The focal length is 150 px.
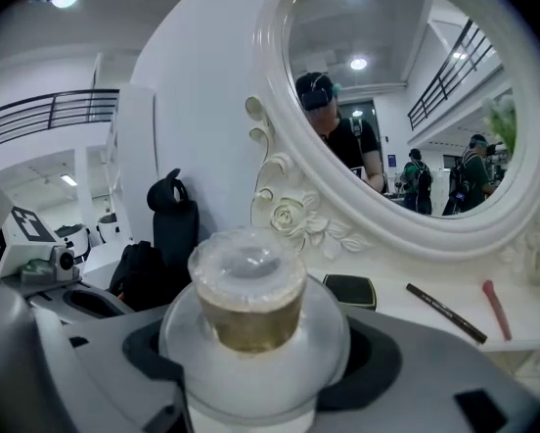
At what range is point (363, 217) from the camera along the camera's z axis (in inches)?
7.28

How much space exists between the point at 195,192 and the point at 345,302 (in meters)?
0.617

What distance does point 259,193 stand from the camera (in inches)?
10.77

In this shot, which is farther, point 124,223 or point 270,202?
point 124,223

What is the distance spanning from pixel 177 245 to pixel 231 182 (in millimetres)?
317

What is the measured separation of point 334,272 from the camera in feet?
0.745

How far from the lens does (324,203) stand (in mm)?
223

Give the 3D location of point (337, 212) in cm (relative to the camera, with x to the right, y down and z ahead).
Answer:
(10.1, -0.7, 21.5)

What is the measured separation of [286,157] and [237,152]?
0.221 meters

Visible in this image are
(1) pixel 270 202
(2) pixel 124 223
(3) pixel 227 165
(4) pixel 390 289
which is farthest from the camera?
(2) pixel 124 223

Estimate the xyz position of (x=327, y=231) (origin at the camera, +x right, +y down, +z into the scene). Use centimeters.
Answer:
(9.1, 2.3, 22.7)

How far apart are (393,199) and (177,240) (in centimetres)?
61.6

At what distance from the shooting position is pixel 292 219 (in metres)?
0.232

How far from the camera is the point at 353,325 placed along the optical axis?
6.5 centimetres

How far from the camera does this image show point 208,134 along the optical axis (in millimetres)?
456

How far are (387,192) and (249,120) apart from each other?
13.57 inches

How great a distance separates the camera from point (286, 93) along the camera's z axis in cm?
20.2

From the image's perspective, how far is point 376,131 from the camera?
6.93 inches

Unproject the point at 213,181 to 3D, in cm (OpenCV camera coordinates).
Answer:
(-19.2, -12.2, 48.4)

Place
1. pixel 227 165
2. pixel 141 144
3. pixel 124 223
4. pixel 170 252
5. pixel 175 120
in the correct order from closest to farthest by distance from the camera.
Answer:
pixel 227 165, pixel 170 252, pixel 175 120, pixel 141 144, pixel 124 223

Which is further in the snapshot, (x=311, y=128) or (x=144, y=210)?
(x=144, y=210)

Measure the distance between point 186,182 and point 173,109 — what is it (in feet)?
1.371

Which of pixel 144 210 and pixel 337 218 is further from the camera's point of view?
pixel 144 210
